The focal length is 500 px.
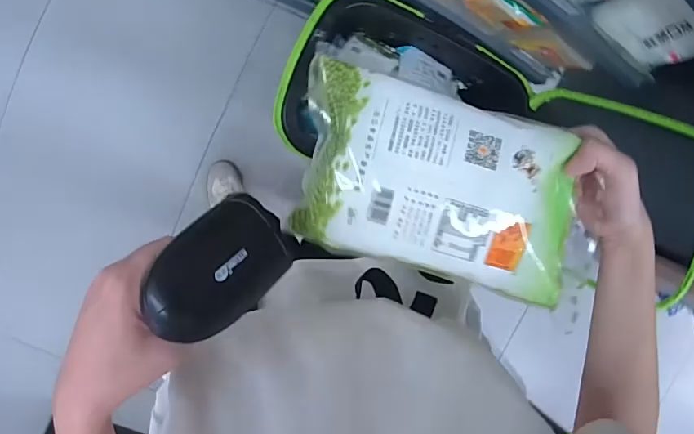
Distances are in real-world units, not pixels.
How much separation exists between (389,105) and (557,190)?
0.146 meters

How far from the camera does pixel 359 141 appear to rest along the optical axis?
13.57 inches

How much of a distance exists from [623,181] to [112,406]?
1.322 ft

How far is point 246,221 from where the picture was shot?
0.306 meters

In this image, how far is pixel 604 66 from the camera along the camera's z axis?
2.749 ft

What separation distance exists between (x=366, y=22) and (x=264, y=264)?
93.4 cm

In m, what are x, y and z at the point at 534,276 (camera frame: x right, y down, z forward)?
(0.141, 0.041, 0.354)

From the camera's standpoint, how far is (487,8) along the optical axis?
86.1 cm

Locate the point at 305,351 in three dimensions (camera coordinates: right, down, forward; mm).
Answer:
(-30, 97, 354)

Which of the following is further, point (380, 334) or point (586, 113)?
point (586, 113)

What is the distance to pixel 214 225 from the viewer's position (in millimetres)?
298

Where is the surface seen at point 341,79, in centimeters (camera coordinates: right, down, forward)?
(-0.3, -10.0, 35.5)

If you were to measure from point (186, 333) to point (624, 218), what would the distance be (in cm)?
33.8

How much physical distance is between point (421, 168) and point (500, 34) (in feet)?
2.577

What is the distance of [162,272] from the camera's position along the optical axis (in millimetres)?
280

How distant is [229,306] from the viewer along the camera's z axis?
29.2cm

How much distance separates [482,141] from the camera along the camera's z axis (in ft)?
1.112

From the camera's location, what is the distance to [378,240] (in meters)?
0.353

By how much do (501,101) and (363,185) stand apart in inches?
35.91
